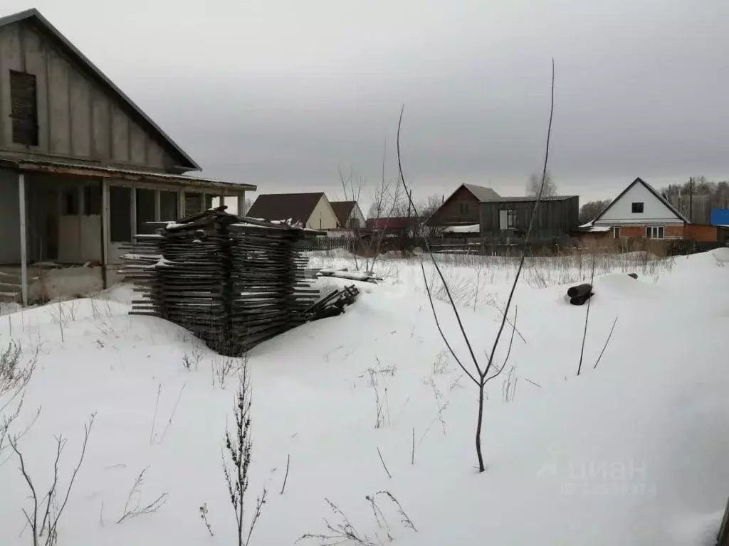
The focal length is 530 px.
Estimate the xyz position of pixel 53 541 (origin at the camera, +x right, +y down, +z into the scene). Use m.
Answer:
(-1.71, 1.48, 2.90)

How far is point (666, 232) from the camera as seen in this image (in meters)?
37.7

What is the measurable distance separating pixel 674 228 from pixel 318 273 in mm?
35180

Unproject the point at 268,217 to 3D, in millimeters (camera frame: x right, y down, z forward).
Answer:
(-8632, -4974, 47500)

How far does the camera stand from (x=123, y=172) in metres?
11.9

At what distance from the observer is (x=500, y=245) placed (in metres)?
32.5

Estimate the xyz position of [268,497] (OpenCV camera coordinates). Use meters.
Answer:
(-0.65, 1.52, 3.57)

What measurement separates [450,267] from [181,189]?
30.4 feet

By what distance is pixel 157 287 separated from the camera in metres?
8.30

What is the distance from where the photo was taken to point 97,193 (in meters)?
13.7

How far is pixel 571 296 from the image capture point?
31.7 feet

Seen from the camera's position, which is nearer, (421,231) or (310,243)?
(421,231)

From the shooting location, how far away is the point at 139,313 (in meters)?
8.20

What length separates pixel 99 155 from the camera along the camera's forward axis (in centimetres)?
1395

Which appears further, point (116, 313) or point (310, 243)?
point (310, 243)

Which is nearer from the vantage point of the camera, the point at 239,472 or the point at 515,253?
the point at 239,472

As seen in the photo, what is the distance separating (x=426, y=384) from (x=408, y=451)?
199cm

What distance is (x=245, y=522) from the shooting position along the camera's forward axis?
10.7ft

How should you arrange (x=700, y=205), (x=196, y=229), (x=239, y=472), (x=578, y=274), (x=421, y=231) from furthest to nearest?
(x=700, y=205) → (x=578, y=274) → (x=196, y=229) → (x=421, y=231) → (x=239, y=472)

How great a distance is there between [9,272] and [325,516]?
11.0 m

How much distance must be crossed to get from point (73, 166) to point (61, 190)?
315cm

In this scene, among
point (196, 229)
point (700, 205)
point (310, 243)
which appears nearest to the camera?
point (196, 229)

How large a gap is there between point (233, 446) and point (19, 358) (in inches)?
116
